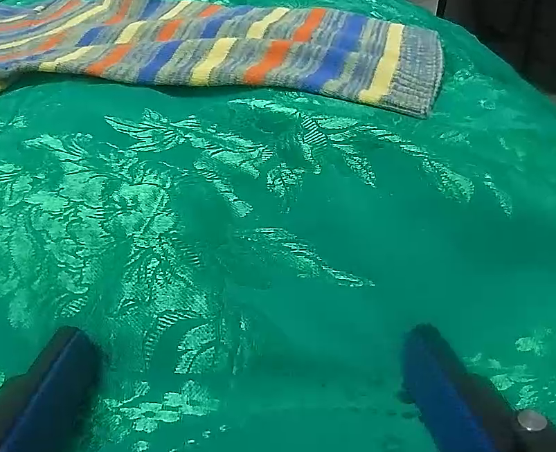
* **the spot at (x=145, y=433) distance to camera:** 9.1 centimeters
* **the spot at (x=517, y=351) / the spot at (x=472, y=326) distance:** 1.6 centimeters
* **the spot at (x=5, y=345) depth from viewpoint:** 10.0 centimeters
* **distance camera to the spot at (x=104, y=342):** 10.7 centimeters
